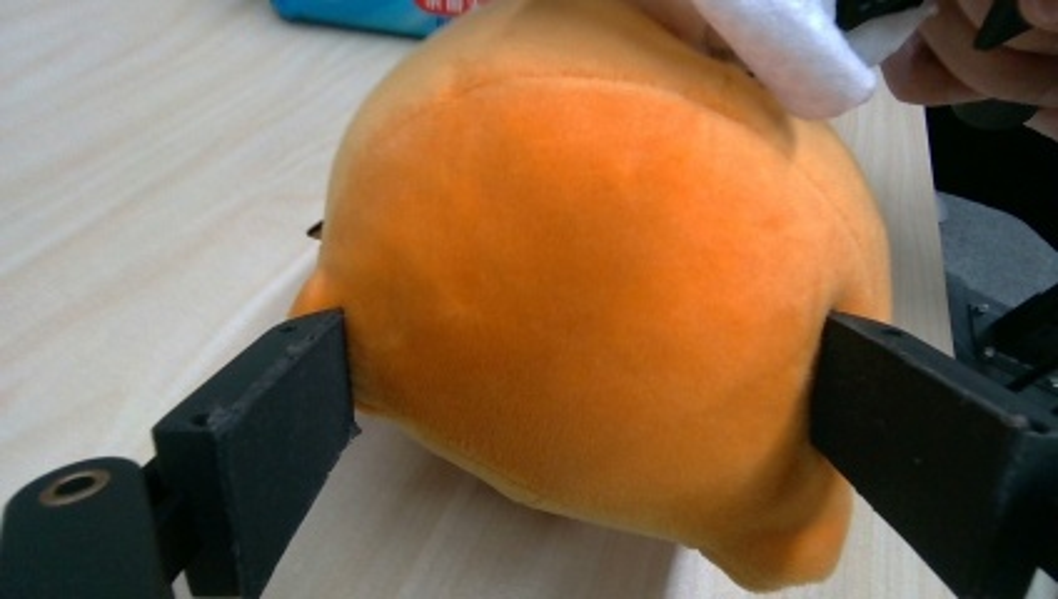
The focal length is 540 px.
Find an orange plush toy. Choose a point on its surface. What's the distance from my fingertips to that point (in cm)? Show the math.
Where the fingertips would meet: at (575, 335), depth ≈ 11.4 cm
Orange plush toy: at (605, 235), depth ≈ 7.4 cm
Ahead = object depth - fingertip depth = 7.4 - 11.4 = -4.0 cm
Right of the fingertips ≈ 0.1 cm
Down from the fingertips ≈ -1.6 cm
Total distance = √(ahead² + right² + down²) = √((-4.0)² + 0.1² + (-1.6)²) = 4.3 cm
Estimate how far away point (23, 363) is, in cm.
14.1
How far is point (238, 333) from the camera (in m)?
0.16
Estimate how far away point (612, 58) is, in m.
0.07
